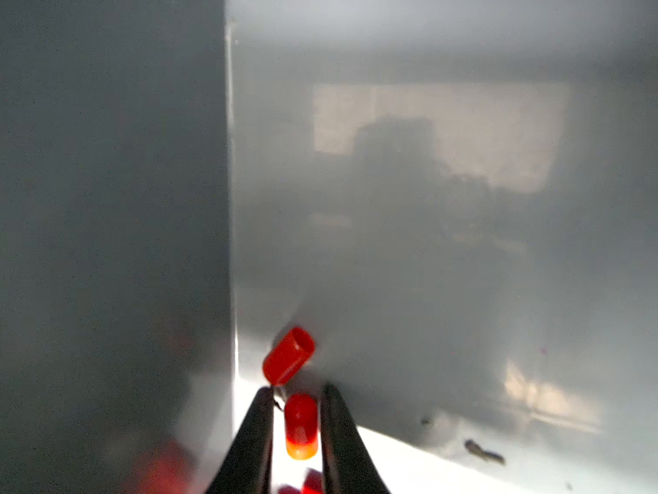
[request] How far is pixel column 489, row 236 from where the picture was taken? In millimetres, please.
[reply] 76 mm
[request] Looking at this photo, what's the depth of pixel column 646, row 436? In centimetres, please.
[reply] 8.1 cm
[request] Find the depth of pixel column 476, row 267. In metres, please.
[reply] 0.078 m
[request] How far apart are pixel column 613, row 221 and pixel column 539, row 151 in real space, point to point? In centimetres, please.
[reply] 2.1 cm
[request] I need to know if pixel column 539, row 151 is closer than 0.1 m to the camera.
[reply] yes
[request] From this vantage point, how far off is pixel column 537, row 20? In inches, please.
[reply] 2.5 in
